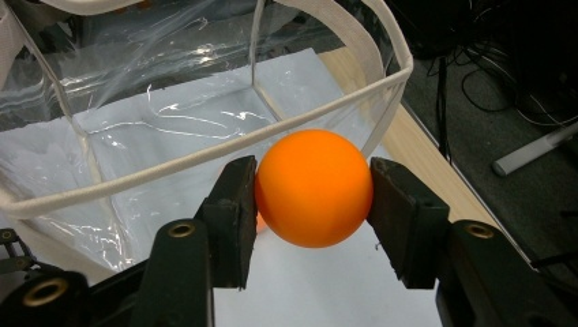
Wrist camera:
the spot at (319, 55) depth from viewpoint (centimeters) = 50
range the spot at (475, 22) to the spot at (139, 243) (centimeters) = 184
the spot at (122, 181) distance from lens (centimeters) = 13
